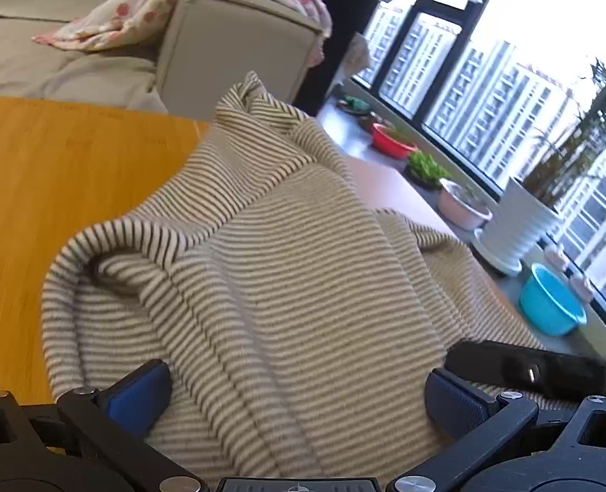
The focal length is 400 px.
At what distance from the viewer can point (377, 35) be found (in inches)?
130.80

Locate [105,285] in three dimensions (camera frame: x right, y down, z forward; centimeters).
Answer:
(-8.1, 1.5, 14.9)

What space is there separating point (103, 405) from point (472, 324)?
22.9cm

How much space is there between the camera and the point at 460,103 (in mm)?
2549

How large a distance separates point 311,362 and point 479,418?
0.075 meters

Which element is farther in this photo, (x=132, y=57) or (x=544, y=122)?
(x=544, y=122)

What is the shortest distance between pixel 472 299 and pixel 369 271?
0.129m

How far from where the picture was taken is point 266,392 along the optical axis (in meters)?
0.129

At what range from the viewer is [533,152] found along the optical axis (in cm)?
208.3

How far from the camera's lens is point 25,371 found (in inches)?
4.87

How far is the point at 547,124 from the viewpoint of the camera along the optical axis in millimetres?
1966

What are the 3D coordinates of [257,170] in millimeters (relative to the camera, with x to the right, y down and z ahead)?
(-26, -43, 226)

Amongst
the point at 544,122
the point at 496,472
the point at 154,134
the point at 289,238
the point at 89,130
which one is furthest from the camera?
the point at 544,122

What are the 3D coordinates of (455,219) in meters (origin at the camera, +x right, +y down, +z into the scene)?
(0.816, -0.148, 2.028)

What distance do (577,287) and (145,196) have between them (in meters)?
1.995

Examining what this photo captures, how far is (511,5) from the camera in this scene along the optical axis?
2017mm

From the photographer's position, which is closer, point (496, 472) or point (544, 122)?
point (496, 472)

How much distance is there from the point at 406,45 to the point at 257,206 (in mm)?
3381

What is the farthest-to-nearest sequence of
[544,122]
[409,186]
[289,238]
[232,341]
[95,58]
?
[544,122], [95,58], [409,186], [289,238], [232,341]

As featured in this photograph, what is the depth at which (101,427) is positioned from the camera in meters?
0.074

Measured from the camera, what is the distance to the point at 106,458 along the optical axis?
6.5cm

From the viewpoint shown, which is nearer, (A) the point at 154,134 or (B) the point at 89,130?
(B) the point at 89,130

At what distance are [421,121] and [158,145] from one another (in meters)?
2.886
